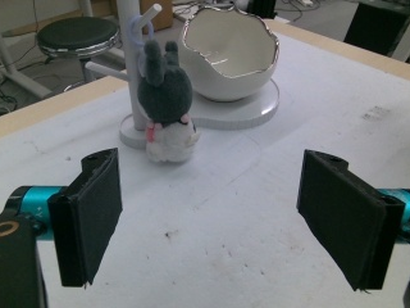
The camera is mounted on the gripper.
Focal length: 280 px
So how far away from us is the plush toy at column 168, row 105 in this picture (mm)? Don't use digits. two hundred seventy-two millimetres
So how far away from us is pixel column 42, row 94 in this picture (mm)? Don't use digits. one thousand four hundred twelve millimetres
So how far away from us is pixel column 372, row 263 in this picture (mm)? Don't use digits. seventy-four millimetres
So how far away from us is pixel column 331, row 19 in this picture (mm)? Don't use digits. two thousand five hundred twelve millimetres
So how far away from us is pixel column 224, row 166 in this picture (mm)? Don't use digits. three hundred twenty-two millimetres
